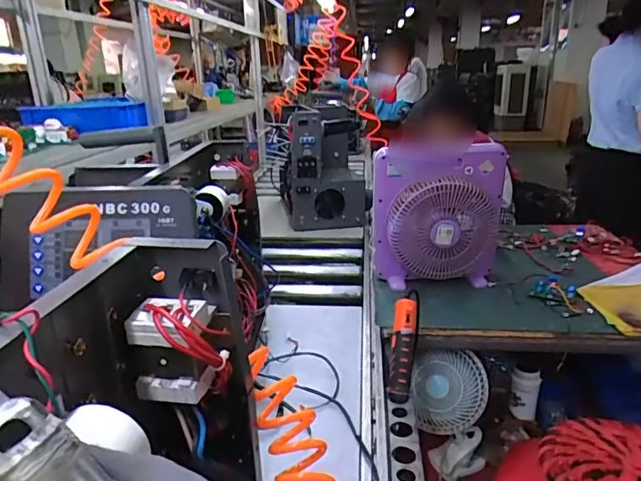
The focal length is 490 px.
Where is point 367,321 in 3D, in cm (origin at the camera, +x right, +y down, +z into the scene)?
(11.0, 18.9, 115.2)

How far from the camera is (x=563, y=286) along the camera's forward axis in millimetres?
1178

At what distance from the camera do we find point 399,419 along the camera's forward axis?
0.888 m

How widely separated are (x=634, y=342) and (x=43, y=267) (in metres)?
1.090

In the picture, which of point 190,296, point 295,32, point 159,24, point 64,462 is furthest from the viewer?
point 295,32

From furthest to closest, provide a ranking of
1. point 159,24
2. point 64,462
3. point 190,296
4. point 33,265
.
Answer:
point 159,24
point 33,265
point 190,296
point 64,462

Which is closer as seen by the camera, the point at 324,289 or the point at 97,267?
the point at 97,267

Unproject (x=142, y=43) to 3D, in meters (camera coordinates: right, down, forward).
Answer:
(-0.495, -0.549, 1.376)

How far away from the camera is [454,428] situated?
1.133 m

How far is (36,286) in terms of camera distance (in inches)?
24.87

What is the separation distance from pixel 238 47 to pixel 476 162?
6.528 feet

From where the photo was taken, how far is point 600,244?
4.773ft

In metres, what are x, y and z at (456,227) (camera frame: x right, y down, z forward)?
(0.319, -0.029, 1.158)

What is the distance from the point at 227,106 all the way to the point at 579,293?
5.494 ft

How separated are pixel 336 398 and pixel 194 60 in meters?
2.071

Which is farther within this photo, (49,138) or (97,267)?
(49,138)

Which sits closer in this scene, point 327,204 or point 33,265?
point 33,265

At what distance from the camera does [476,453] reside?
4.021 feet

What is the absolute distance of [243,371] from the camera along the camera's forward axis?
0.466 m

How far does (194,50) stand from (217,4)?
23.5cm

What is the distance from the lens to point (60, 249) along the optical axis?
0.627 meters

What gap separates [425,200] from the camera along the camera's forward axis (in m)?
1.133

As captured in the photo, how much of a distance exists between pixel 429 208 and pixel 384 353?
0.348 meters
